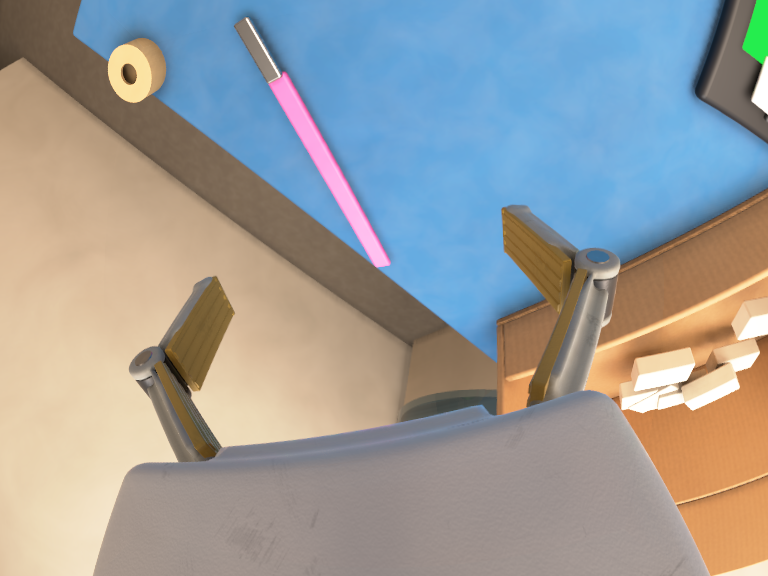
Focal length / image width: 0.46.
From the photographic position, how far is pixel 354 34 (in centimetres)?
24.8

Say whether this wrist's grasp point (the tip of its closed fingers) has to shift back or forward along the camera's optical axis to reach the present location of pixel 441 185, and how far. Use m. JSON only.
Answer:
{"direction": "forward", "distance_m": 0.180}

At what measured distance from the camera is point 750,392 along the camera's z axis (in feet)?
1.21

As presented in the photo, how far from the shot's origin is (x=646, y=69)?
0.685ft

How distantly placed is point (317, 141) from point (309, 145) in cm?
1.0

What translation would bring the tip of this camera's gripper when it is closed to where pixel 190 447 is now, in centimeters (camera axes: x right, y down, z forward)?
(-3.9, 5.5, -9.3)

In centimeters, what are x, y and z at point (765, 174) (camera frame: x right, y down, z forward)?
(43.8, -13.0, 22.3)

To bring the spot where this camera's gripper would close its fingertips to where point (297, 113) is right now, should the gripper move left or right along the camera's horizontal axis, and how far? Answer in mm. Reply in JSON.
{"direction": "left", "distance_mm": 70}

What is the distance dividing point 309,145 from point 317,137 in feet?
0.04

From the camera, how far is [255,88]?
11.64 inches

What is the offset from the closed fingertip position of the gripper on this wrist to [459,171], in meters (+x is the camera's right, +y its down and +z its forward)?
(0.087, -0.103, 0.164)

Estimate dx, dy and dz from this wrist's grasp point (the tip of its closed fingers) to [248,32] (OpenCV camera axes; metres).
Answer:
(-0.107, -0.212, 0.070)

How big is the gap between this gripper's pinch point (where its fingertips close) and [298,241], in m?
1.39

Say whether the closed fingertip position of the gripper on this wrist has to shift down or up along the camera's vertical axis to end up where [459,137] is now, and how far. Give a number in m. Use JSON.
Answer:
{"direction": "up", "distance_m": 0.128}

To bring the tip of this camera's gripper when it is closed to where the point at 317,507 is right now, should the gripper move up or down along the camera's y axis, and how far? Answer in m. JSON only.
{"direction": "down", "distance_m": 0.044}

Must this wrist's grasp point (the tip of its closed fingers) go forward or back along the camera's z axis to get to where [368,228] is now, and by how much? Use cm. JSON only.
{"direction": "forward", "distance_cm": 23.1}

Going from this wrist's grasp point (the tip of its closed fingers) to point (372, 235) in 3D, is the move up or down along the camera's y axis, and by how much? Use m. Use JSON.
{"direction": "up", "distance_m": 0.048}

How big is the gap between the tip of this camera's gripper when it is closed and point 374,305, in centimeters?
158.0

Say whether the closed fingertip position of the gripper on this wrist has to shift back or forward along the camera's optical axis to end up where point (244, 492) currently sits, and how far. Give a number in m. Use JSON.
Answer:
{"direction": "back", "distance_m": 0.125}

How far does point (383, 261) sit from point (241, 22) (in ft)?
1.02
